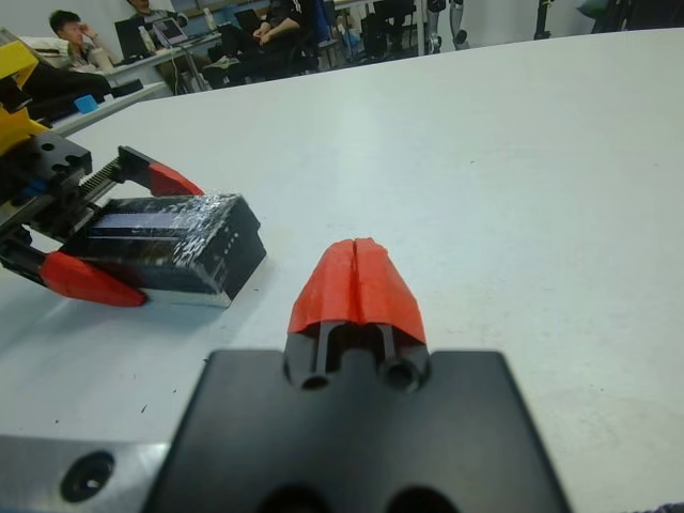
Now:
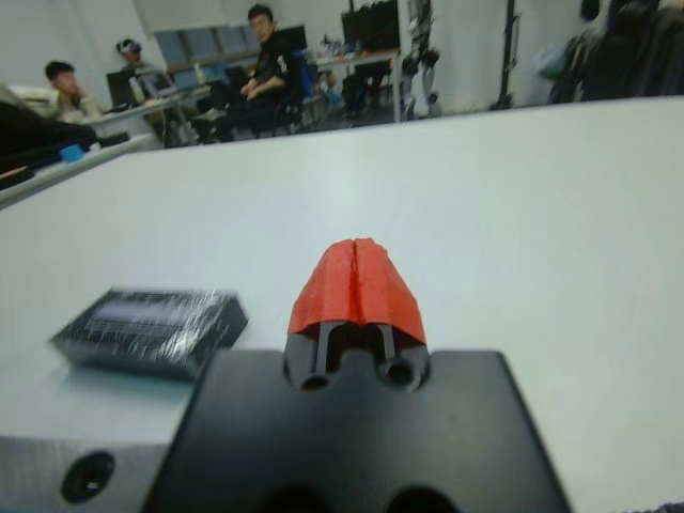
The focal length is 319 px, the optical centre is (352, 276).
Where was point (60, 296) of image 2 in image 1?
hidden
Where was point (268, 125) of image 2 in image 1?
[283, 73]
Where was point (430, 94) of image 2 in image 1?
[458, 32]
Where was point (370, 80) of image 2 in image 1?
[391, 20]
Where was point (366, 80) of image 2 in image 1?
[387, 20]
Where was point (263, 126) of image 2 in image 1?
[277, 74]
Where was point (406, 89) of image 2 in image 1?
[432, 28]
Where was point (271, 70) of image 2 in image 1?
[285, 11]
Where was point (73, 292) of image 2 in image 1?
hidden
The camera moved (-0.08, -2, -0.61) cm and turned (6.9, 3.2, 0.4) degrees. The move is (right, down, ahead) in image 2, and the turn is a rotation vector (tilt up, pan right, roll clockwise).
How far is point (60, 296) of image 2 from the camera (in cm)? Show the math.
In image 1: hidden, so can't triangulate
Depth ~ 28.3 cm
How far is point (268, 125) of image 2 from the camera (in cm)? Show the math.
In image 1: (283, 73)
Lens distortion: small
With the camera's turn undone = (283, 73) rotated by (-6.9, -3.2, -0.4) degrees = (268, 122)
Shift in y = 122 - 125 = -3 px, too small to triangulate
Depth ~ 183.0 cm
